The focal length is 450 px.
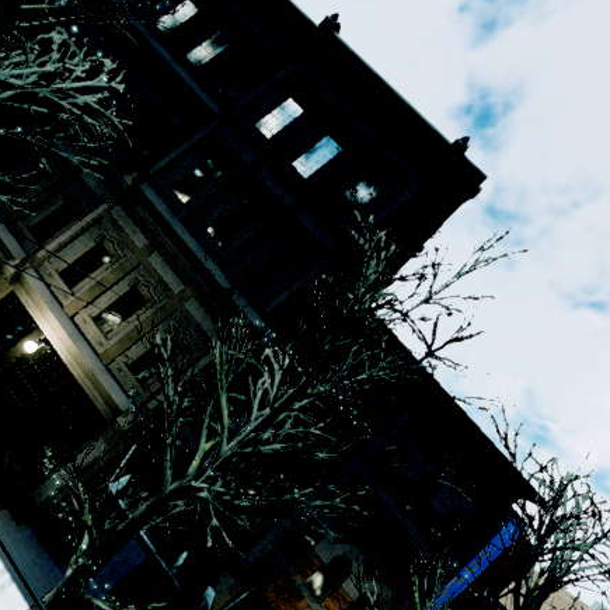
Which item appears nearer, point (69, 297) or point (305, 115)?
point (69, 297)

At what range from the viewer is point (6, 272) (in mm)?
10838

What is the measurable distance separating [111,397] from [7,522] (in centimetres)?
357

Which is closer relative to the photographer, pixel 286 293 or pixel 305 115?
pixel 286 293

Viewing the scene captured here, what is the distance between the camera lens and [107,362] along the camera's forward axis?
10839mm

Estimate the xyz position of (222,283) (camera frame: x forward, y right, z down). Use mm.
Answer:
(11172, -2154, -560)

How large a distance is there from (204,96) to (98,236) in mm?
5049

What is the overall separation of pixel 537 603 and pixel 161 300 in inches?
376

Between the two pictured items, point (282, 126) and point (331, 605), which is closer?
point (331, 605)

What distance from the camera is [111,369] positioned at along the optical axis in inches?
433

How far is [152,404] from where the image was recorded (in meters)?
10.7

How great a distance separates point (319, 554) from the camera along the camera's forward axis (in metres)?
10.7

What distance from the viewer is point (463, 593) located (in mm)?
10796

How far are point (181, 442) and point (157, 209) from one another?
601cm

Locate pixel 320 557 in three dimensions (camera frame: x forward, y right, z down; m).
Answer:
(10.73, 0.28, 5.87)

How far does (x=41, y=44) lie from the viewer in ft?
42.8

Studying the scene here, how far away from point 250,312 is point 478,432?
6.13 metres

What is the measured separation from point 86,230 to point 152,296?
267 cm

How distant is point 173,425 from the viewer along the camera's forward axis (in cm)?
736

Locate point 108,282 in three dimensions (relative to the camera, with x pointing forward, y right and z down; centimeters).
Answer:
(1123, -517, -61)

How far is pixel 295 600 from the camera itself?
1052cm
